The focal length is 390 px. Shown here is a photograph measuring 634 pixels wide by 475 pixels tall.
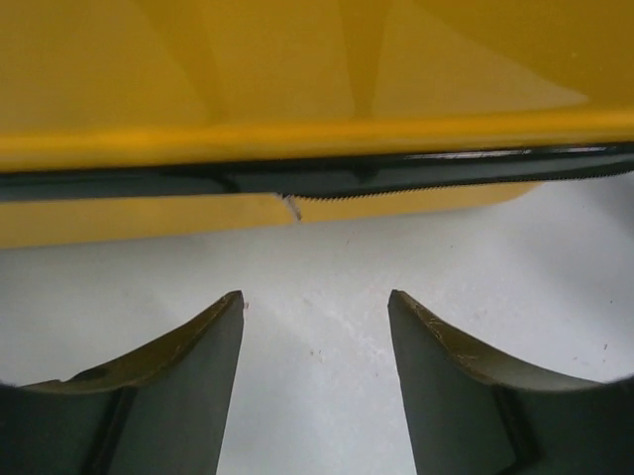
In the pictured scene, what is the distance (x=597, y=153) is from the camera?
12.6 centimetres

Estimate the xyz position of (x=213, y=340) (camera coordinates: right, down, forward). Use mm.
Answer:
(-28, 26, 103)

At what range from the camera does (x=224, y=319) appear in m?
0.11

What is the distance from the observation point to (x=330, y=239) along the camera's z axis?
9.44 inches

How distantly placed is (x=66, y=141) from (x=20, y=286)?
0.15m

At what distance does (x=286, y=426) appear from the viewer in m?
0.21

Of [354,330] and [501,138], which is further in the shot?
[354,330]

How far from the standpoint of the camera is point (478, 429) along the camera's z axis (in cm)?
6.1

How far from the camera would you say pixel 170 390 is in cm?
7.4

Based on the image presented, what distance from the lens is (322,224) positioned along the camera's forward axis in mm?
241

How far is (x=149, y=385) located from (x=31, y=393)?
0.090 ft

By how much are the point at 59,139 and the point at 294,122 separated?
2.55 inches

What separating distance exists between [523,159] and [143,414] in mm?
126

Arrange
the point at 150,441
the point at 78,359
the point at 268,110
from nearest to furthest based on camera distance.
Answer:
1. the point at 150,441
2. the point at 268,110
3. the point at 78,359

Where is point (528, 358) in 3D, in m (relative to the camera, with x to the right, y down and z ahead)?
(0.131, 0.073, 0.240)

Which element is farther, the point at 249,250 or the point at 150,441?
the point at 249,250

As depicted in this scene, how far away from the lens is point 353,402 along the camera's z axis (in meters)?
0.22
